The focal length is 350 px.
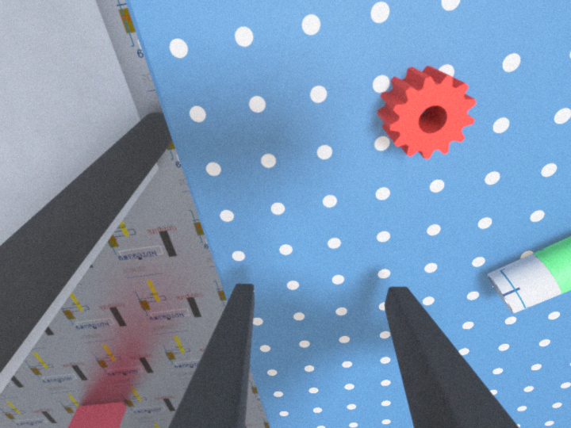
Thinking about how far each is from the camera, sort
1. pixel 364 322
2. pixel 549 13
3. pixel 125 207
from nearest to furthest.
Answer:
pixel 549 13 < pixel 364 322 < pixel 125 207

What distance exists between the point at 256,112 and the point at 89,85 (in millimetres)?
743

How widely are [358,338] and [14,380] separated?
188.3cm

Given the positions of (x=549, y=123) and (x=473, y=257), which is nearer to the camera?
(x=549, y=123)

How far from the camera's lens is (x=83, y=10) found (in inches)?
28.83

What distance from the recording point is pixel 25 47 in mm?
556

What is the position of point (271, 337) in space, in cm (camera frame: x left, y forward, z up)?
(0.7, 17.9, -6.2)

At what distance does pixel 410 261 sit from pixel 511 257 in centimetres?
4.4

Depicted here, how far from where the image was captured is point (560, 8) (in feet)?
0.343

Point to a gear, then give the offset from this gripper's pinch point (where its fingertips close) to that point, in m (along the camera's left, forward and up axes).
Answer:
(432, 119), offset (-0.033, -0.024, 0.062)

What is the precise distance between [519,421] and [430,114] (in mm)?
220

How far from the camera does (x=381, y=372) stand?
19.6 centimetres

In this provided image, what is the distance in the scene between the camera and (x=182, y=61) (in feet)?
0.364

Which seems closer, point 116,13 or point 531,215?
point 531,215

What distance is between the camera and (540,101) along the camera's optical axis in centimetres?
11.9

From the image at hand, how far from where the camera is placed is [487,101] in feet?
0.390

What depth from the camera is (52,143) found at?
1.922 ft

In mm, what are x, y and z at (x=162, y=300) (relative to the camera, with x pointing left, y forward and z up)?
(437, 1266, -310)
